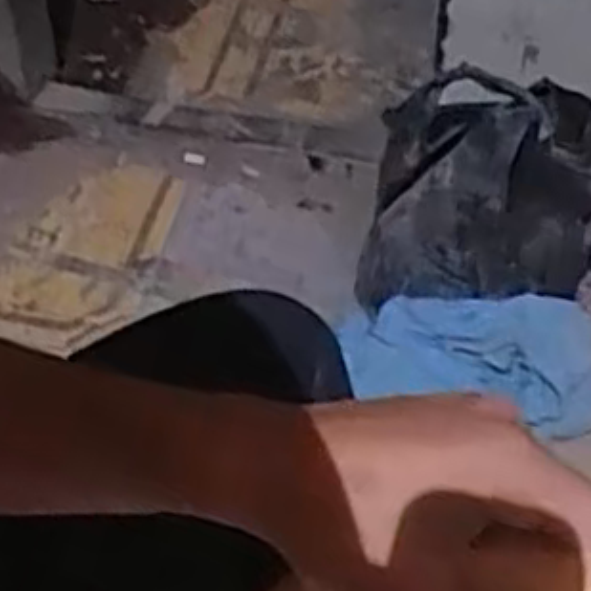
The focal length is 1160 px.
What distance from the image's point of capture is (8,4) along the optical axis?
1.416 metres

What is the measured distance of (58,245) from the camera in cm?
143.7

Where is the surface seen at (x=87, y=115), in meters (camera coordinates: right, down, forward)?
(-0.273, -0.236, 1.541)

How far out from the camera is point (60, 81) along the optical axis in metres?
1.576

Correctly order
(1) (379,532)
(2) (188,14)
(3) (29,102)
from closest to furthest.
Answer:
(1) (379,532) → (3) (29,102) → (2) (188,14)

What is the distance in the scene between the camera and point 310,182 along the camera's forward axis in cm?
148.6

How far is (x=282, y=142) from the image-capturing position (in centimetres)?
151.0

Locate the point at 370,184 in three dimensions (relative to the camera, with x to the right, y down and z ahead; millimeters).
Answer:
(95, -141, 1475)

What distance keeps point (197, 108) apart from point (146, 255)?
24.7 cm

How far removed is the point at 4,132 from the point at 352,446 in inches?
48.30

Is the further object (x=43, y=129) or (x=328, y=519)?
(x=43, y=129)

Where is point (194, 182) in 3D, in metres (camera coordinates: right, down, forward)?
(-0.130, -0.146, 1.508)

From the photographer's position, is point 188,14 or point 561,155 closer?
point 561,155

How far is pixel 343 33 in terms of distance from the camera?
1756 mm

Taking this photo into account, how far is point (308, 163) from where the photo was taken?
149.3cm

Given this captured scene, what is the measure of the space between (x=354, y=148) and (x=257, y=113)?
0.452ft

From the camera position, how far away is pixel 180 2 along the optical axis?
1745mm

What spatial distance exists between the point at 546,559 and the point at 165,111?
1.266 m

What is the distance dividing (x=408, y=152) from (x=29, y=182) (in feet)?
1.839

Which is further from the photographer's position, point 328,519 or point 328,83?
point 328,83

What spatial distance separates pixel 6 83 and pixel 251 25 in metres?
0.371

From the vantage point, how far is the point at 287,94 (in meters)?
1.635

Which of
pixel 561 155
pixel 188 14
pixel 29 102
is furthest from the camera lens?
pixel 188 14
